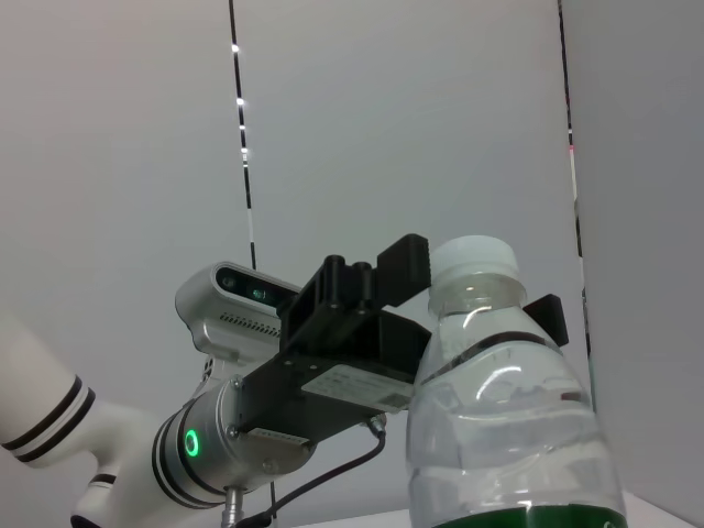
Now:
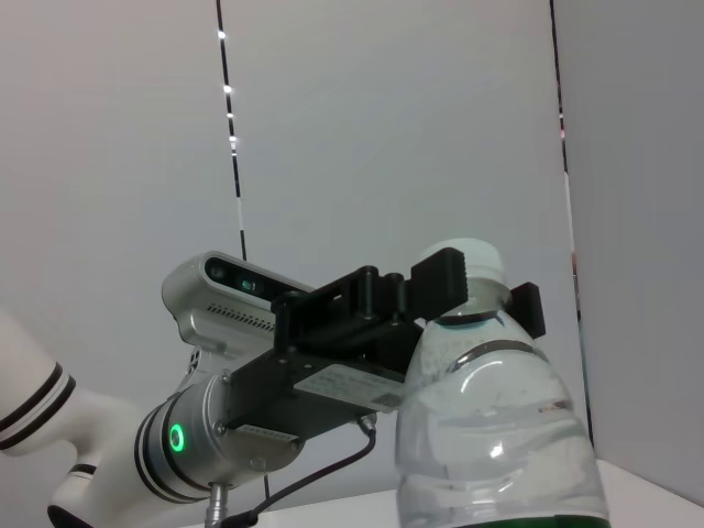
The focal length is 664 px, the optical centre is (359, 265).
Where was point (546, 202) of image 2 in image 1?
[555, 211]
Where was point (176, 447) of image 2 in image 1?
[191, 452]
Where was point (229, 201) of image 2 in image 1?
[239, 213]
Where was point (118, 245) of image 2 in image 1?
[131, 256]
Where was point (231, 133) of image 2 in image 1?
[243, 145]
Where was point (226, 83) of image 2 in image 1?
[238, 95]
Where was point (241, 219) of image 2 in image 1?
[252, 231]
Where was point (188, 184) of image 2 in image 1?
[200, 195]
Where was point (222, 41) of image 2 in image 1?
[236, 54]
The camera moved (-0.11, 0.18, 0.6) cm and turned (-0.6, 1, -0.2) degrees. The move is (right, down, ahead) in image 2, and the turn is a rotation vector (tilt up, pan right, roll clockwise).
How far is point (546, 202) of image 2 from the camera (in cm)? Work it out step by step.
Match in image 1: (555, 211)
Lens distortion: small
Corrected for the turn = (555, 211) rotated by (0.6, -1, 0.2) degrees = (543, 205)
Parallax in x = 543 - 546 = -3 px, too small to triangulate
Depth by eye: about 82.3 cm
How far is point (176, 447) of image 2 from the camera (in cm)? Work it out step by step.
Match in image 1: (191, 452)
Lens distortion: small
Corrected for the turn = (191, 452) rotated by (0.6, -1, 0.2) degrees = (178, 445)
Parallax in x = 178 - 176 = 2 px, too small to triangulate
Depth by eye: about 35.1 cm
